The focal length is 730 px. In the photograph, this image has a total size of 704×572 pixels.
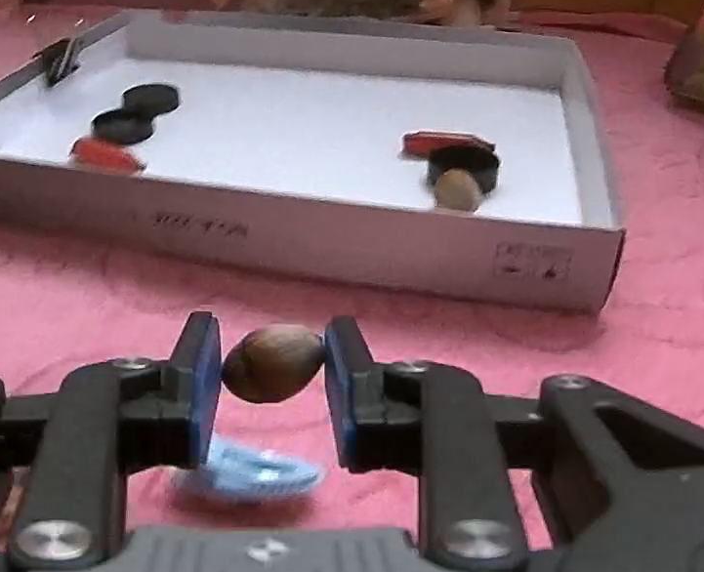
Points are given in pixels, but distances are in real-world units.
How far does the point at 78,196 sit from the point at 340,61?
231 mm

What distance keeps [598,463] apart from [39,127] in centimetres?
36.7

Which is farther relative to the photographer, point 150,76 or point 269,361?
point 150,76

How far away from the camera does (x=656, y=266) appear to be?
0.28m

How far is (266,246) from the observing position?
26.7 centimetres

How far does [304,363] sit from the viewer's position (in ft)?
0.48

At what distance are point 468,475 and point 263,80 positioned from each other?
39.8cm

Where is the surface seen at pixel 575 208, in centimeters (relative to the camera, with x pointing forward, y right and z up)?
(31.7, 10.1, 3.2)

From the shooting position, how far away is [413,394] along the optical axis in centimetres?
10.4

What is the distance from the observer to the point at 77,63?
0.41 metres

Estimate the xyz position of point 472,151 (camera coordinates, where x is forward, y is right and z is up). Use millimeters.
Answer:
(338, 57, 62)

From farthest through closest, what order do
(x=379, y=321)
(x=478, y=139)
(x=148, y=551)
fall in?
(x=478, y=139) → (x=379, y=321) → (x=148, y=551)

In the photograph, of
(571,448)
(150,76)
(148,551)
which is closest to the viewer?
(148,551)

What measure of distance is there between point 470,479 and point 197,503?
133 millimetres

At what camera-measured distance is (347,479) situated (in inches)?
7.85

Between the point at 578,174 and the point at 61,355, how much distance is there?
244 millimetres

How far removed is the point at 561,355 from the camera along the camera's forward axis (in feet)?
0.79

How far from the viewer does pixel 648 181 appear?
1.122 ft

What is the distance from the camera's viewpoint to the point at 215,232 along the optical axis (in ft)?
0.88

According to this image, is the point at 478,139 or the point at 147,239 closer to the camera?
the point at 147,239

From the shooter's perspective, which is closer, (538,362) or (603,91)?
(538,362)

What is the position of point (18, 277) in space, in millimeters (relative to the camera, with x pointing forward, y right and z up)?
(264, -130, 0)

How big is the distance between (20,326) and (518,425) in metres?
0.20
